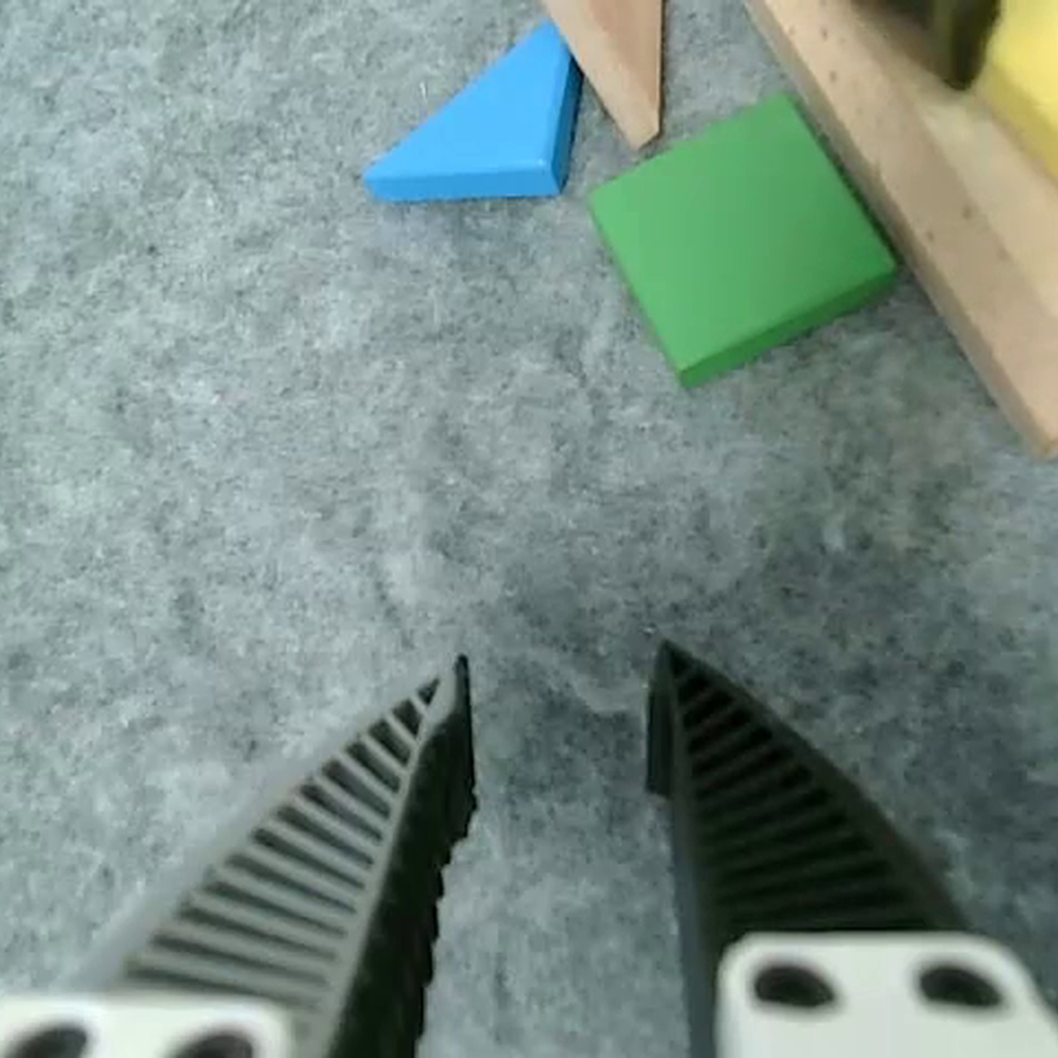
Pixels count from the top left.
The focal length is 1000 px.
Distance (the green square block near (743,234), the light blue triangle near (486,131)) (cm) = 4.8
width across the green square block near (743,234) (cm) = 3.4
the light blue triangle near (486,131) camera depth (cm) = 16.3
